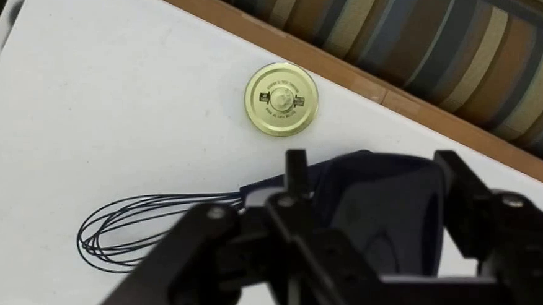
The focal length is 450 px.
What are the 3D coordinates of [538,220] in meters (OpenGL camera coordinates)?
(0.068, -0.017, -0.113)

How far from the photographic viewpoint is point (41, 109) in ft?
1.378

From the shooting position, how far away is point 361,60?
1.577ft

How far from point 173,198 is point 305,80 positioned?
0.162m

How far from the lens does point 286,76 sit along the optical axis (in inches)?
16.04

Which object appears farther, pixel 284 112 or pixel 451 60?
pixel 451 60

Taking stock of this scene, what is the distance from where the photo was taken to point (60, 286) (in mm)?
435

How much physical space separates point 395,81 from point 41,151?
356mm

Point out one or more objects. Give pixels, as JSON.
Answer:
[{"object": "spoon bowl", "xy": [390, 218]}]

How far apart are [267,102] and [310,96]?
40 mm

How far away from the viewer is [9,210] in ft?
1.411

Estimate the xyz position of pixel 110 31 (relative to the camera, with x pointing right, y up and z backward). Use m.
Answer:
(-0.146, 0.110, -0.414)

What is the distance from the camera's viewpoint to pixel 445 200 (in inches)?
6.13

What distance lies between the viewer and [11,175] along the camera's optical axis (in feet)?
1.400

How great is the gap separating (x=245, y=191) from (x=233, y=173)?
0.027 meters

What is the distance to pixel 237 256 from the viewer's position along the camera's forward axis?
0.115 m

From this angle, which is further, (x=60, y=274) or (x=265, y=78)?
(x=60, y=274)

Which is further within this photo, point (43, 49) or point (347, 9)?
point (347, 9)
